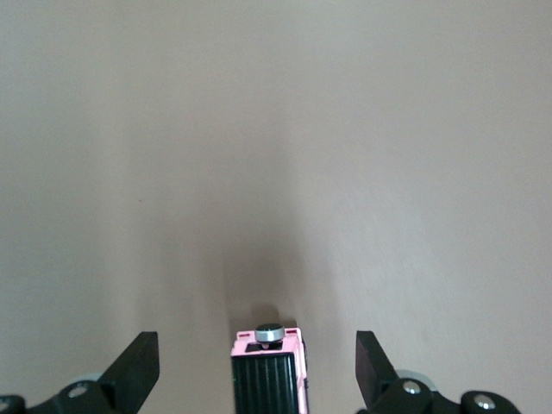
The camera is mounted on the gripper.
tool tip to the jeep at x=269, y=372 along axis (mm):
36
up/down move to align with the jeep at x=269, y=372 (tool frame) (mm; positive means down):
40
